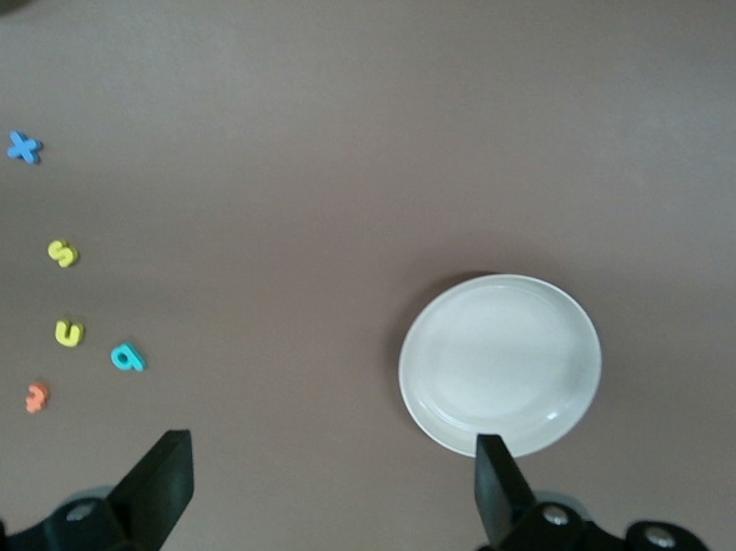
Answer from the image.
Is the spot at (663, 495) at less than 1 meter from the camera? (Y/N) Y
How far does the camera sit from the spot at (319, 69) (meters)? It's about 0.430 meters away.
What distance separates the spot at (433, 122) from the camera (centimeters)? Depth: 44.0 centimeters.
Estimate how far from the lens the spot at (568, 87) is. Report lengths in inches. Maybe 16.9 inches.
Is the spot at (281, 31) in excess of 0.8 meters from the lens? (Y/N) N
